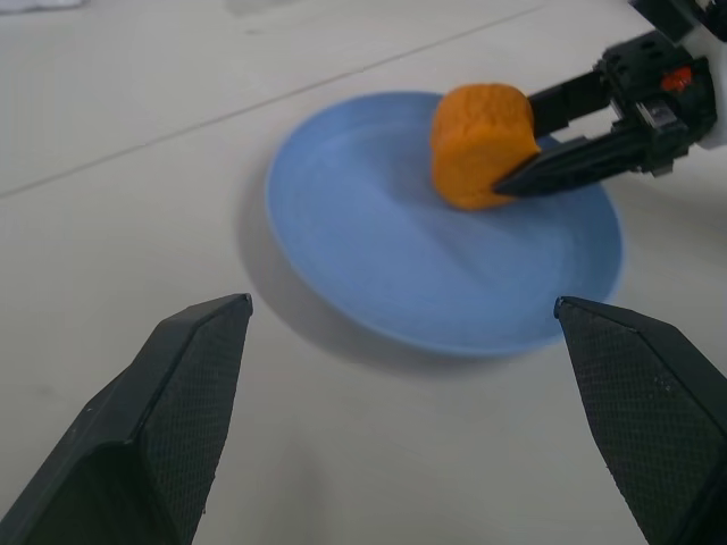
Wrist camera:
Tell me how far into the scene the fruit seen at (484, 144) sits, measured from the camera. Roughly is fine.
239 mm.
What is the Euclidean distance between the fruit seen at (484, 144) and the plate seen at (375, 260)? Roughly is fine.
85 mm.
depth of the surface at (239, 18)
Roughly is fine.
420 mm.
